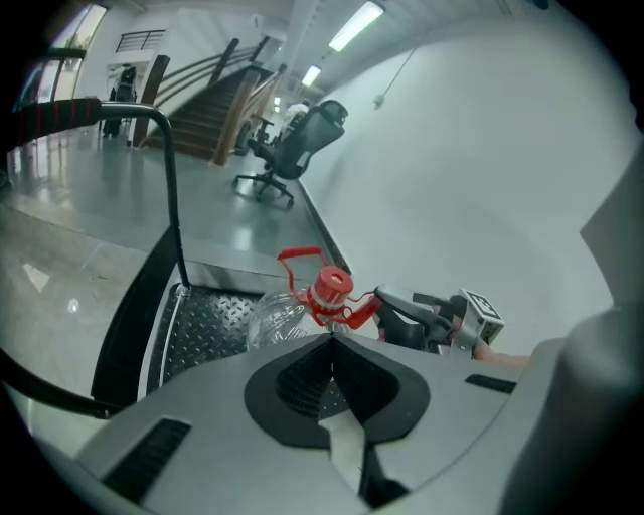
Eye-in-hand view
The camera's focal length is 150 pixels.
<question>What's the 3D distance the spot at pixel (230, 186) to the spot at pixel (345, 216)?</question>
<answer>About 119.9cm.</answer>
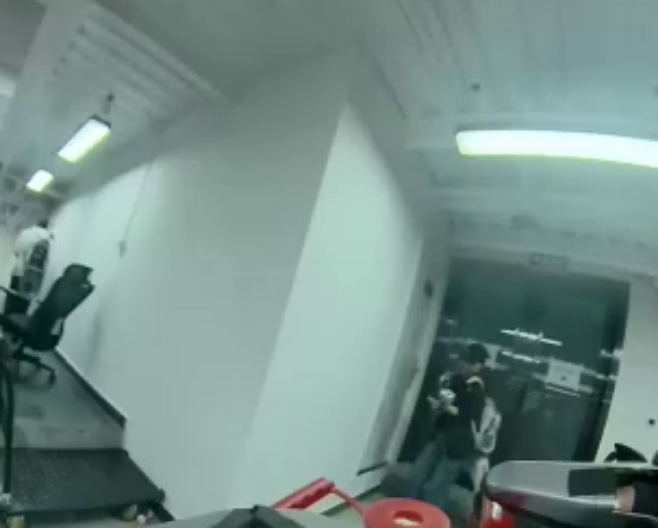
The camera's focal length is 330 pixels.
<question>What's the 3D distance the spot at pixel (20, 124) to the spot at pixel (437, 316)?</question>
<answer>About 513.9cm.</answer>
